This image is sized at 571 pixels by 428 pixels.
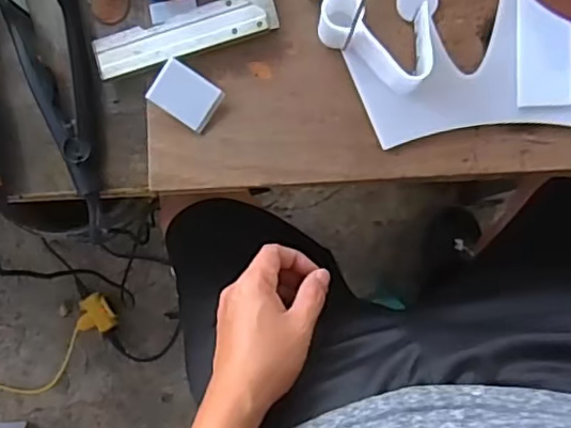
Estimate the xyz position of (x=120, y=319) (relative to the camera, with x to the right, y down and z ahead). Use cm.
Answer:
(-34.3, 21.9, 122.5)

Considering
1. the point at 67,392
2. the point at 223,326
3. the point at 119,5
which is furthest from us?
the point at 67,392

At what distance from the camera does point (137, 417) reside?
1.216 meters

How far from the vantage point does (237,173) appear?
51.5 centimetres

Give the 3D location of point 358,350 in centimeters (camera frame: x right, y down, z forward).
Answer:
(5.3, 10.7, 49.1)

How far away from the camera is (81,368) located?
1.222 m

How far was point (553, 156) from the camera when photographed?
52.2 centimetres

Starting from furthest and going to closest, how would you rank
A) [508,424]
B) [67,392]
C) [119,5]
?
[67,392]
[119,5]
[508,424]

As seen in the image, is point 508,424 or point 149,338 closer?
point 508,424

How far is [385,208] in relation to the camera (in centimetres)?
128.3

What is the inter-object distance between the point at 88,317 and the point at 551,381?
94.0 centimetres

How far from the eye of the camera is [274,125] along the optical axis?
0.520 m

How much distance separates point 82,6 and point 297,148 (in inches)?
9.21

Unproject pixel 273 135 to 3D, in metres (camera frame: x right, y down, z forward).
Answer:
(-0.013, -0.064, 0.518)

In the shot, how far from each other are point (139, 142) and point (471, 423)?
0.333 meters

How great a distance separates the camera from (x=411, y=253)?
1294 mm

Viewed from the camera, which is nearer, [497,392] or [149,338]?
[497,392]

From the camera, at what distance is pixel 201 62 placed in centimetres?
51.7

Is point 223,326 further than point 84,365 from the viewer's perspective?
No

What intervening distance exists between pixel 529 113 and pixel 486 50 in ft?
0.194

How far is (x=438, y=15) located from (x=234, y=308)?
0.921 feet

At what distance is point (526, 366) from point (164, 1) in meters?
0.397

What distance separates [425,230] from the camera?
127.8 centimetres
